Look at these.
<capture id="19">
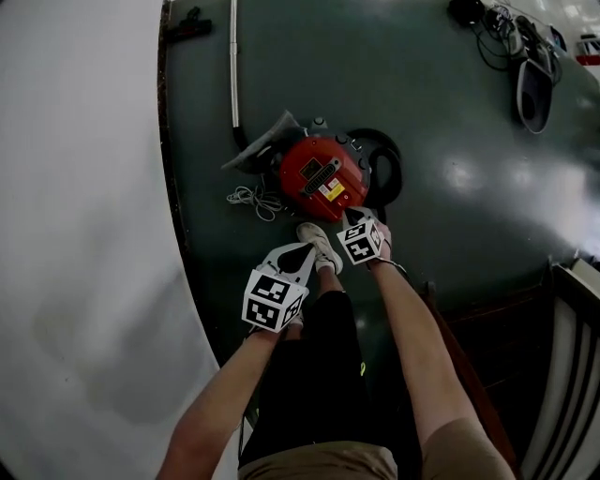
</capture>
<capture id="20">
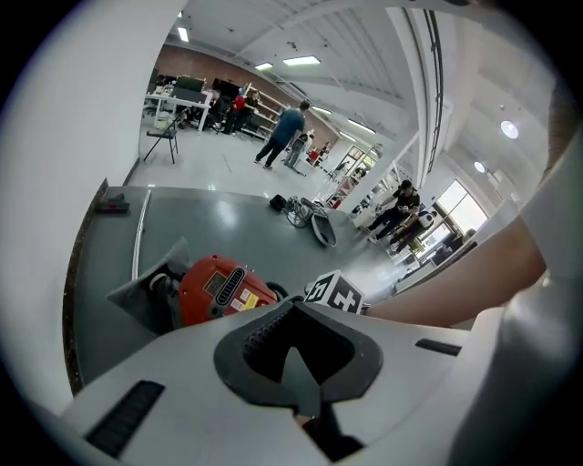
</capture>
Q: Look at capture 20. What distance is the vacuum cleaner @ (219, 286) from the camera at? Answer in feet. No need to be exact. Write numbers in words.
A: one foot
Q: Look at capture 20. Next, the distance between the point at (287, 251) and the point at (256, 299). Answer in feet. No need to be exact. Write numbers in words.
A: three feet
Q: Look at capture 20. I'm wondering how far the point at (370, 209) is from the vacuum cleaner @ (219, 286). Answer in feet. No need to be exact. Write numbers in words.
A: ten feet
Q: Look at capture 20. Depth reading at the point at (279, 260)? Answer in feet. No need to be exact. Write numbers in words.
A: three feet
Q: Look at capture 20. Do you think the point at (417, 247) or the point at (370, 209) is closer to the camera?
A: the point at (370, 209)
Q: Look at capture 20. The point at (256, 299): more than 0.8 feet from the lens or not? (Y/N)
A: Y
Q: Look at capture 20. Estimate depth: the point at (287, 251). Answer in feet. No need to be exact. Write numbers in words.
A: four feet
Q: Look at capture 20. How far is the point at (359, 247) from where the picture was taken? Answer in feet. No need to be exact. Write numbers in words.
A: seven feet
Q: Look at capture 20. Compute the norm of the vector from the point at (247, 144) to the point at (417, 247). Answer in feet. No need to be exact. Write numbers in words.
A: twenty-one feet
